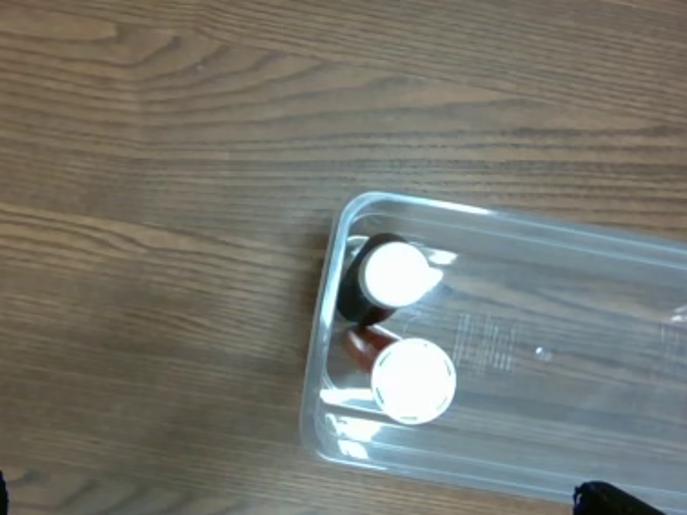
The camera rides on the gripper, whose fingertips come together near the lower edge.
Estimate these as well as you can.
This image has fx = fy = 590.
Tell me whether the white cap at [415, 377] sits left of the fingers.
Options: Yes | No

No

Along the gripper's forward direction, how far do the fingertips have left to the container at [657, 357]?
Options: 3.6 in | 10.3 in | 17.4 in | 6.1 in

10.3 in

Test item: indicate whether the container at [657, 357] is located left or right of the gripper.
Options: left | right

right

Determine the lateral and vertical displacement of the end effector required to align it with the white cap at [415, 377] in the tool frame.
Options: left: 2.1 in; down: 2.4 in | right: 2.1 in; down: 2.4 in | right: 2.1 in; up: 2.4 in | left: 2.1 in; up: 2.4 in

right: 2.1 in; down: 2.4 in

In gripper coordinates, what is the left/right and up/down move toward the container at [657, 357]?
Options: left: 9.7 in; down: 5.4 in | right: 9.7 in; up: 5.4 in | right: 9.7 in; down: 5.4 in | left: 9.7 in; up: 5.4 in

right: 9.7 in; down: 5.4 in

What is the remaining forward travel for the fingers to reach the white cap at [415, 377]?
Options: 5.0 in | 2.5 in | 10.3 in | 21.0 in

5.0 in

